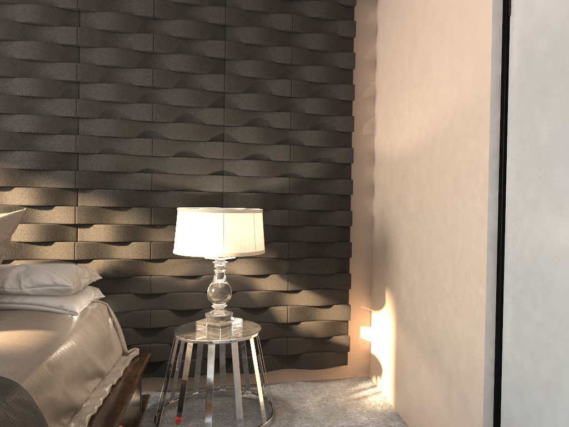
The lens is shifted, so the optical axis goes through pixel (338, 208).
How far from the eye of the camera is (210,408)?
90.5 inches

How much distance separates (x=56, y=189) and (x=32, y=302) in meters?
0.72

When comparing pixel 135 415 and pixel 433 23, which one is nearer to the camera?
pixel 433 23

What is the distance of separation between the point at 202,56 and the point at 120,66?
46cm

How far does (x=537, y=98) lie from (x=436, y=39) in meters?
0.81

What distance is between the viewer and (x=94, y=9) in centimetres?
274

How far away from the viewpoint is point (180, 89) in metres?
2.84

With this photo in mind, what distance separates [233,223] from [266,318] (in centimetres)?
89

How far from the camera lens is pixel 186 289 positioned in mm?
2903

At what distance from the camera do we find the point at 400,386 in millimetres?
2649

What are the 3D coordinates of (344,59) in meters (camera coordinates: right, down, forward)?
(0.04, -0.94, 3.08)

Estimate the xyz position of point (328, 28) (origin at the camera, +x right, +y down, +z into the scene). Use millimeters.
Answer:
(-63, -1134, 3072)

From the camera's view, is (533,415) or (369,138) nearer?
(533,415)

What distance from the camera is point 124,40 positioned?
9.18 feet

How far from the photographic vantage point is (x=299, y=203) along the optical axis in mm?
3045

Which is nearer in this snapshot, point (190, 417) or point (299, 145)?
point (190, 417)

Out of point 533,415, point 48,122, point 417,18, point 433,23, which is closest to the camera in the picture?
point 533,415

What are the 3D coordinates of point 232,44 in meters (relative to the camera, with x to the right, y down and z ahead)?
(-0.63, -0.98, 2.91)

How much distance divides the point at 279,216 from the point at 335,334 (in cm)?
84

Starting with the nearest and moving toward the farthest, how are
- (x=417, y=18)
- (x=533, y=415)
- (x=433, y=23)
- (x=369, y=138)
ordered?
(x=533, y=415) → (x=433, y=23) → (x=417, y=18) → (x=369, y=138)

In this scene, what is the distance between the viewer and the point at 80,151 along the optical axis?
8.94 ft

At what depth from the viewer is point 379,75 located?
3.11 metres

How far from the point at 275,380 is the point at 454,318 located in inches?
59.8
